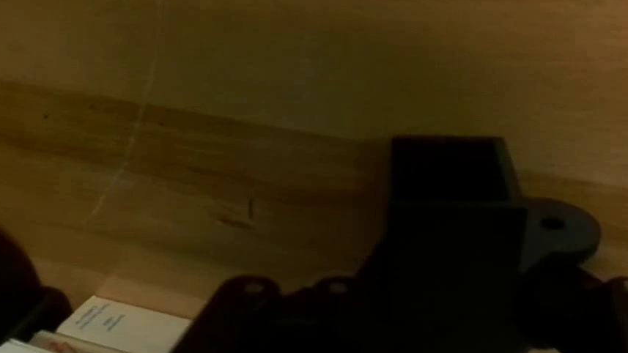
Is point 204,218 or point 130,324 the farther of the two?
point 130,324

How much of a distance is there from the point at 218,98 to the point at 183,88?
1.2 centimetres

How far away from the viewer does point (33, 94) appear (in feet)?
0.632

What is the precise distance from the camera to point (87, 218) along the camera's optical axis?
216 mm

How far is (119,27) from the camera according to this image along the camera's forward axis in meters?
0.167

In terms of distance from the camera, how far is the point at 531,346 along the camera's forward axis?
0.453 feet

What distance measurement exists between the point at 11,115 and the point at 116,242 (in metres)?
0.059

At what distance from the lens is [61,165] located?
0.674 ft

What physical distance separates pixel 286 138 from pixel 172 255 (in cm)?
7.6

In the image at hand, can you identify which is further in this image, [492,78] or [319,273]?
[319,273]

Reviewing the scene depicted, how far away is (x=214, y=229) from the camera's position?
196mm

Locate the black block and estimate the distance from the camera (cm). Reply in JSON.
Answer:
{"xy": [455, 260], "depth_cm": 12.8}

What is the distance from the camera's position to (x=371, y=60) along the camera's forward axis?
5.69 inches

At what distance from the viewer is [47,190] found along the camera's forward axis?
215mm

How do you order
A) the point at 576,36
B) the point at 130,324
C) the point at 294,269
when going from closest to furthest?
the point at 576,36 < the point at 294,269 < the point at 130,324

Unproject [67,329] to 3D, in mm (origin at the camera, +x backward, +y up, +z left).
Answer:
(-217, -60, 96)

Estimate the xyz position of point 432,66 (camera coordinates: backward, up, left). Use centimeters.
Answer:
(-13.9, 2.9, -3.1)

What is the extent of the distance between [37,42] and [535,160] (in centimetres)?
15.8
